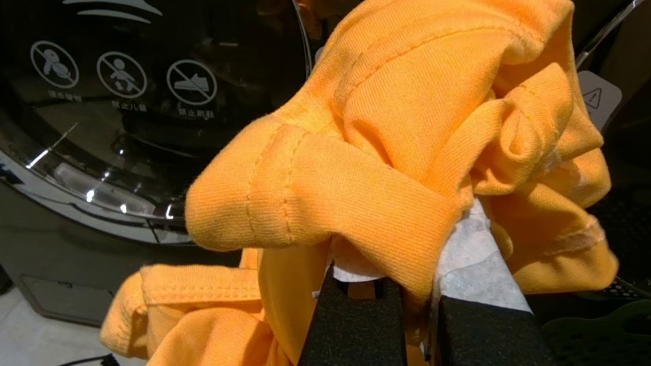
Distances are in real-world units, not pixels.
From the spot at column 562, row 316 to the spot at column 8, row 191 it is 30.9 in.
distance from the spot at column 201, row 57 to the spot at column 92, row 358 is roughly 25.5 in
Out of the spot at column 178, row 227 and the spot at column 136, row 2, the one further from the camera is the spot at column 178, row 227.
Between the spot at column 317, row 42 and the spot at column 562, row 316, the object deeper in the scene is the spot at column 562, row 316.
In this image, the depth of the spot at column 8, row 191 is roughly 24.9 in.
The z-distance from the camera to the spot at column 92, row 358 is 32.8 in.
Measured in 3D, the distance from the spot at column 317, row 42 to the spot at column 136, row 2 is 7.1 in.
The spot at column 201, row 57 is at a depth of 18.5 in.
